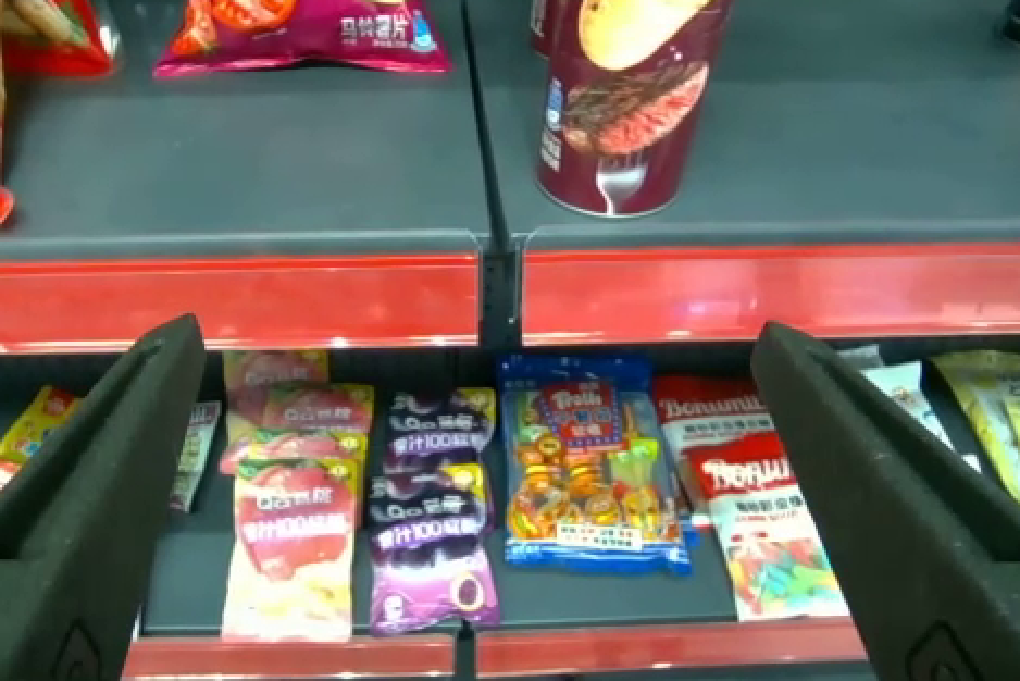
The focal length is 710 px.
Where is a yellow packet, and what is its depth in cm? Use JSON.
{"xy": [992, 377], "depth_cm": 77.3}
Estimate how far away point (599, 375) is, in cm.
74.2
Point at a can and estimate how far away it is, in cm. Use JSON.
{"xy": [640, 25], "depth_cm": 25.2}
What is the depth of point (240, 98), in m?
0.39
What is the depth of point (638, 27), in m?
0.25
